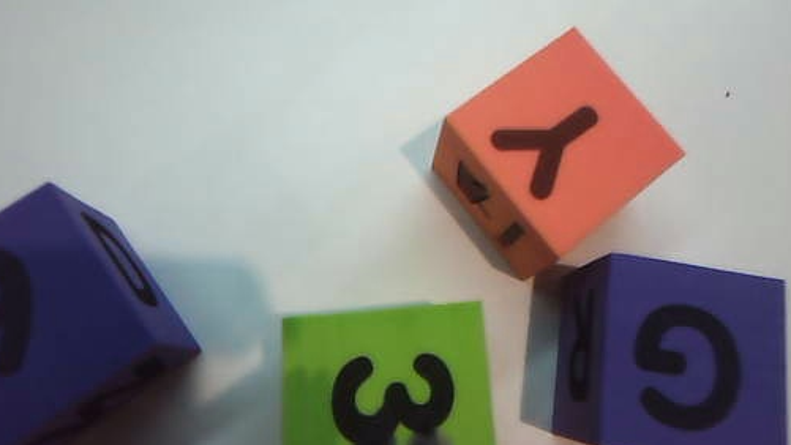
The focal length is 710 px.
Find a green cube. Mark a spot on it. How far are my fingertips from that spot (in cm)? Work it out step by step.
Where the fingertips would meet: at (402, 439), depth ≈ 9.5 cm
Green cube: at (439, 338), depth ≈ 18.2 cm
Forward = object depth − fingertip depth = 18.2 − 9.5 = 8.7 cm
Right of the fingertips ≈ 0.1 cm
Down from the fingertips ≈ 0.9 cm
Distance = √(forward² + right² + down²) = √(8.7² + 0.1² + 0.9²) = 8.7 cm
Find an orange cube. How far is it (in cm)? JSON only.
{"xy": [556, 145], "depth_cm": 20.2}
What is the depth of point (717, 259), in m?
0.251
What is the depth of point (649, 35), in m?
0.274
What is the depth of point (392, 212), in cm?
24.1
